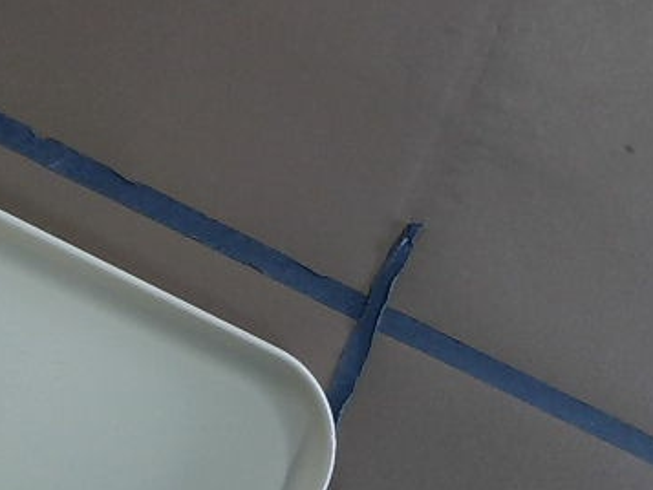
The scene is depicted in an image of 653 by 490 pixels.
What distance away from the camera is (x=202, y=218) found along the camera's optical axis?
0.300 metres

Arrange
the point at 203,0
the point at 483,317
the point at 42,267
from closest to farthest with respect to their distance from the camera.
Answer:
the point at 42,267 → the point at 203,0 → the point at 483,317

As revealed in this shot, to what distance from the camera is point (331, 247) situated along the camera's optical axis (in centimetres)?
31.5

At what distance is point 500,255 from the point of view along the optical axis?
13.27 inches

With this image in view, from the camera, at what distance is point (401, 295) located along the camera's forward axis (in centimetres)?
32.2

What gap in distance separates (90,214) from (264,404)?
0.292ft

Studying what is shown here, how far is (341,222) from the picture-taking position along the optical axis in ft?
1.040

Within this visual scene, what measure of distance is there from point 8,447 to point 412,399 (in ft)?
0.465

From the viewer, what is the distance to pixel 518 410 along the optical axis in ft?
1.094

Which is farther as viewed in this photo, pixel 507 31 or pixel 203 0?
pixel 507 31

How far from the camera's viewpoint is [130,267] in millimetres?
291

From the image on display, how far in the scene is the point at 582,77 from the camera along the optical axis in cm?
35.7

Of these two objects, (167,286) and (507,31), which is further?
(507,31)

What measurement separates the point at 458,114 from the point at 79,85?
146mm

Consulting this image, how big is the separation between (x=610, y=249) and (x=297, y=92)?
0.473 ft

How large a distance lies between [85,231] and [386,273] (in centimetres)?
11.1

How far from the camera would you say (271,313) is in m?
0.305

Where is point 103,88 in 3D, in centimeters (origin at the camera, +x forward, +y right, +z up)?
(29.3, -7.8, 5.5)

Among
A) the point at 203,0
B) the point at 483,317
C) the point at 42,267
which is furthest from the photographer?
the point at 483,317

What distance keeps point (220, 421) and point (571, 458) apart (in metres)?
0.140

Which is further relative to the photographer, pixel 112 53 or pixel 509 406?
pixel 509 406

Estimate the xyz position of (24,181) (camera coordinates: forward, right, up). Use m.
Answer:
(0.282, -0.102, 0.021)

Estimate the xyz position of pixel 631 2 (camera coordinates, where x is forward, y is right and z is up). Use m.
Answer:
(0.369, 0.132, 0.105)
